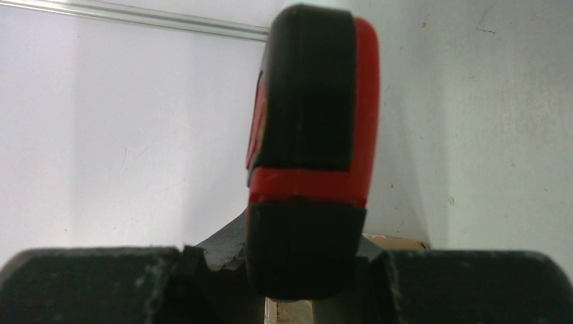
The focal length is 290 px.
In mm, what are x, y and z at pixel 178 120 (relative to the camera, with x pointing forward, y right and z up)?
(719, -275, 104)

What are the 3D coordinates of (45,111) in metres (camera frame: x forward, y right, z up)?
(0.639, -0.541, 0.113)

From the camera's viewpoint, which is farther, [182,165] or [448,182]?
[182,165]

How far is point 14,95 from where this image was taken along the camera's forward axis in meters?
0.623

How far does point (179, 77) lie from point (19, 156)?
38.3 centimetres

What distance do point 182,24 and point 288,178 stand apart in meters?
0.793

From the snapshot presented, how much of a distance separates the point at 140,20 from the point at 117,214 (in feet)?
1.515

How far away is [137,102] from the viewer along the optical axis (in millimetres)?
693

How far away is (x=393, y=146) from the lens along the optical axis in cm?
25.6

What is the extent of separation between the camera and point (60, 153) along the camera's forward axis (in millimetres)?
645

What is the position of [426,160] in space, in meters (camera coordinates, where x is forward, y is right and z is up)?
(0.218, 0.104, 0.002)

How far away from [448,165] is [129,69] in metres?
0.730

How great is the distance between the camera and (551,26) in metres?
0.142

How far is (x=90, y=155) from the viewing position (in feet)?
2.173

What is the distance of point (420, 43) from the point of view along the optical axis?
0.743ft

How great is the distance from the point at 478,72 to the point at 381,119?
0.102m

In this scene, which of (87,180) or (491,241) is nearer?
(491,241)

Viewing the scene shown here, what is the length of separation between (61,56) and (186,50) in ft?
0.890

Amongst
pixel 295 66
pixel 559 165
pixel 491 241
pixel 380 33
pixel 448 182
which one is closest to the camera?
pixel 295 66

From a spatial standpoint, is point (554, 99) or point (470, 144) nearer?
point (554, 99)

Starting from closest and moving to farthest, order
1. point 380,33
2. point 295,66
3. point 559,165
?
1. point 295,66
2. point 559,165
3. point 380,33

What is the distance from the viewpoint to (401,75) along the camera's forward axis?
0.249m

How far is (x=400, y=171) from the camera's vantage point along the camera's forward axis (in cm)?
24.6
